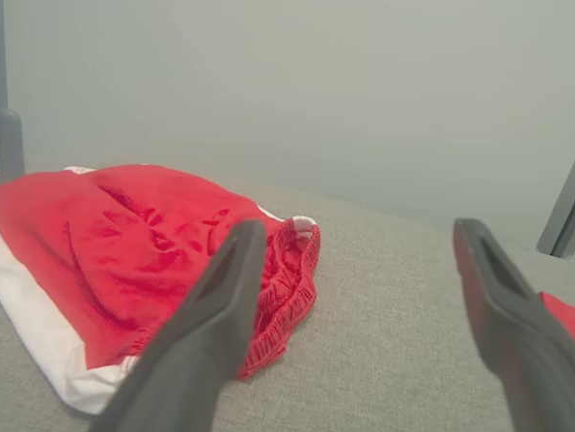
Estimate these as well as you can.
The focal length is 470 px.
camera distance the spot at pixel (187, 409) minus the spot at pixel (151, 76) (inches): -28.1
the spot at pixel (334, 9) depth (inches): 26.0
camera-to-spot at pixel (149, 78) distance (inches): 31.0
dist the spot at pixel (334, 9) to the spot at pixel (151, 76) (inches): 12.4
